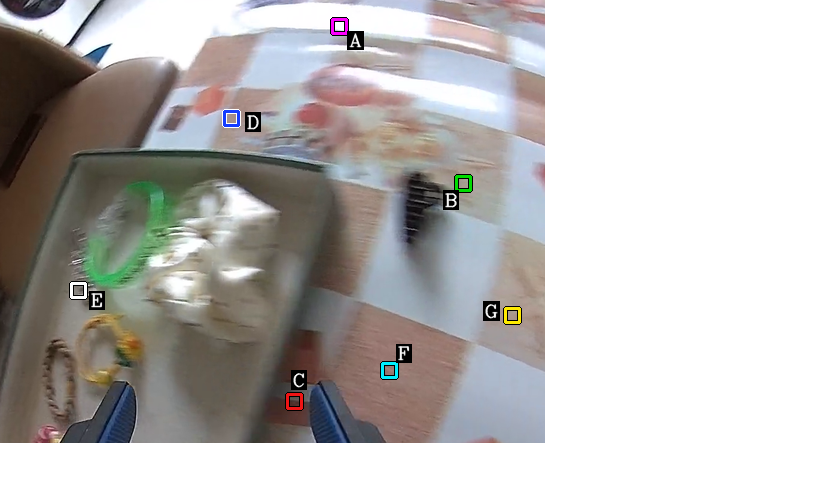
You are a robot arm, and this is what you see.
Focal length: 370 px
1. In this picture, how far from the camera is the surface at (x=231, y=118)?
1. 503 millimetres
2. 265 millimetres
2.
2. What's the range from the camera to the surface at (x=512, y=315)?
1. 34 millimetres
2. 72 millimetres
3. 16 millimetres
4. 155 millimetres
4.
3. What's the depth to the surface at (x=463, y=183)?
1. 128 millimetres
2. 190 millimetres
2.
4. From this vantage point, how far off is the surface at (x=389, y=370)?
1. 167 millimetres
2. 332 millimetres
1.
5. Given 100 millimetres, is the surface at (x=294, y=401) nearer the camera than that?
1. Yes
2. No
2.
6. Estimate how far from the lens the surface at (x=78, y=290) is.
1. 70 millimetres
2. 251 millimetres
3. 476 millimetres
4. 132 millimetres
2.
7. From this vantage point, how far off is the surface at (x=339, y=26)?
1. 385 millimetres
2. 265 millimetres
2.
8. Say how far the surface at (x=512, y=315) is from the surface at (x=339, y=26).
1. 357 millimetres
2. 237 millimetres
2.
